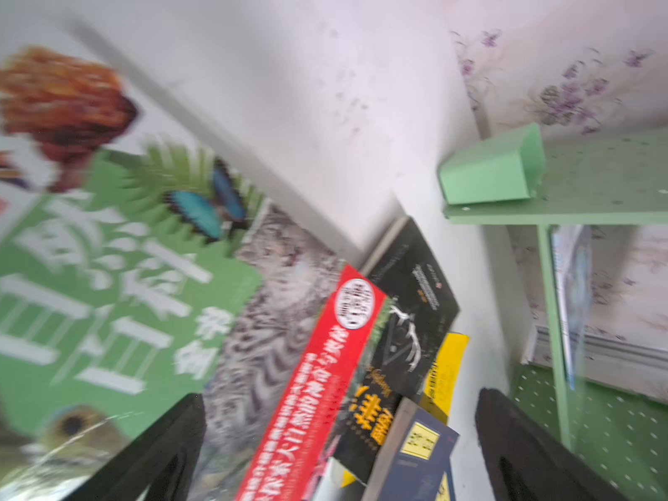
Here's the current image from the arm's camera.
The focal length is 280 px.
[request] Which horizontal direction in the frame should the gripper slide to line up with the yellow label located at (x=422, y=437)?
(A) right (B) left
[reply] (A)
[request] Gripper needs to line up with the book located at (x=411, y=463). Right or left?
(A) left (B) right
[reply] (B)
